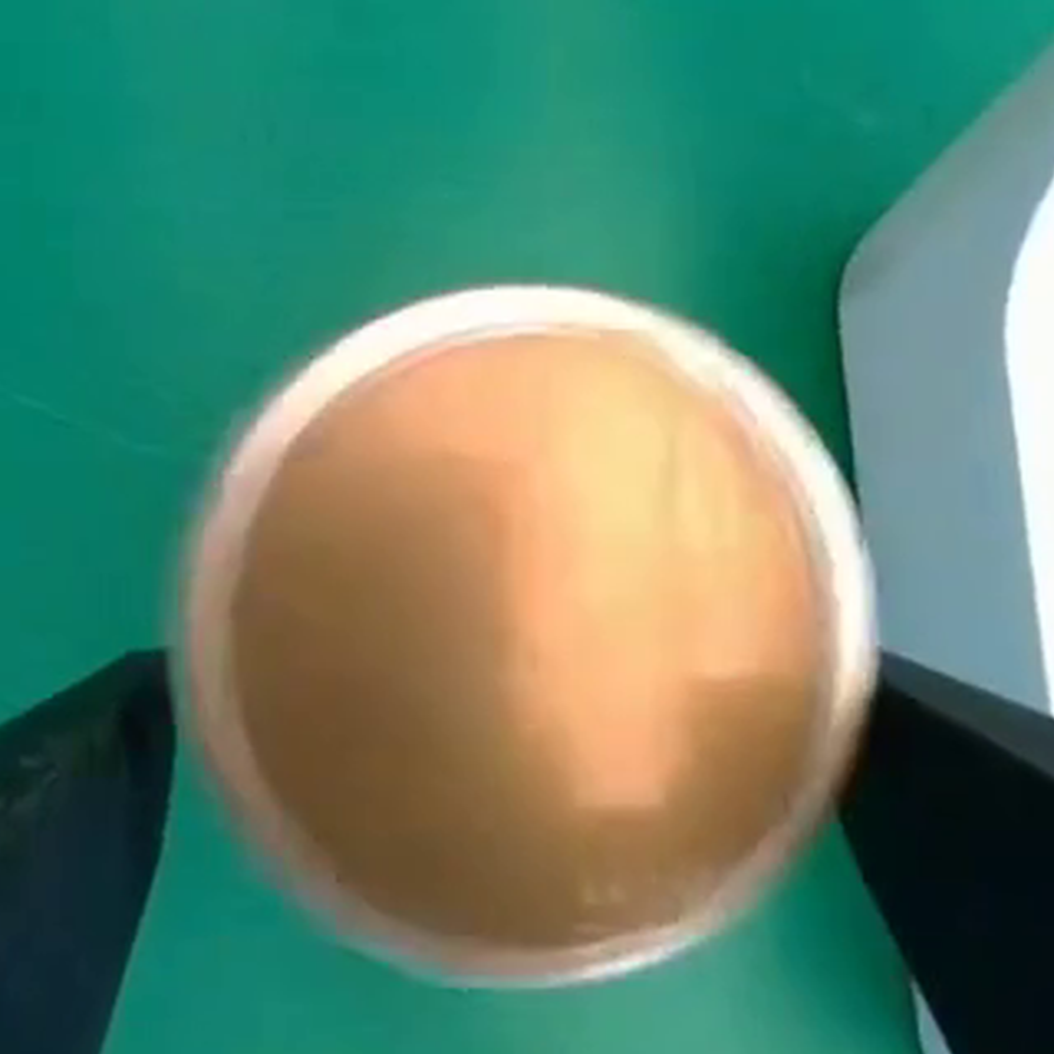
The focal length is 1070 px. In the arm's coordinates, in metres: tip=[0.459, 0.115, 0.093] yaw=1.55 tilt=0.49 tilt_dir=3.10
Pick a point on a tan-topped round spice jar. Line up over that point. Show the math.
Tan-topped round spice jar: pixel (525, 624)
Where the gripper would land: (492, 711)
Offset right in the picture ~ 0.000 m
Offset up in the picture ~ 0.007 m
Picture right, in the arm's axes = (cos(yaw), sin(yaw)) = (cos(1.55), sin(1.55)) = (0.021, 1.000)
Picture up, in the arm's axes = (-sin(yaw), cos(yaw)) = (-1.000, 0.021)
Move = offset right * picture right + offset up * picture up = 0.000 * (0.021, 1.000) + 0.007 * (-1.000, 0.021) = (-0.007, 0.000) m
Target = tip + move = (0.459, 0.115) + (-0.007, 0.000) = (0.452, 0.115) m
Distance to move = sqrt((-0.007)**2 + 0.000**2) = 0.007 m
Lined up before moving (within 0.02 m)? 0.007 < 0.02, so yes
